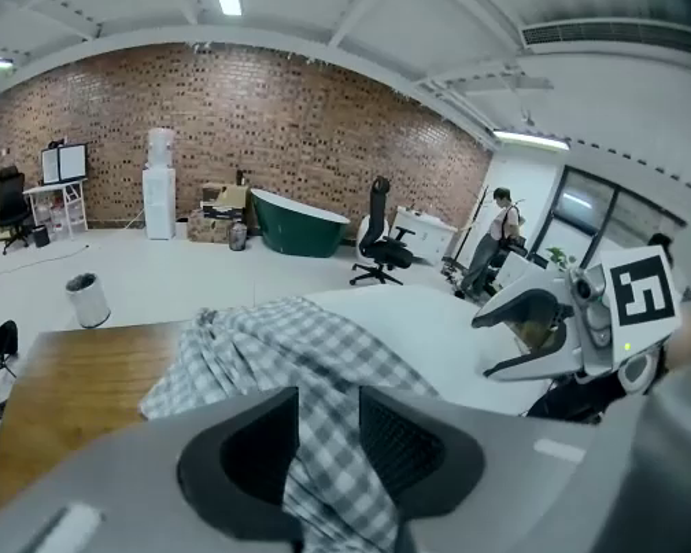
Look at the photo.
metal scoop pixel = No metal scoop in this image.
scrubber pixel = Not visible.
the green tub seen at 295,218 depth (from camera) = 233cm.
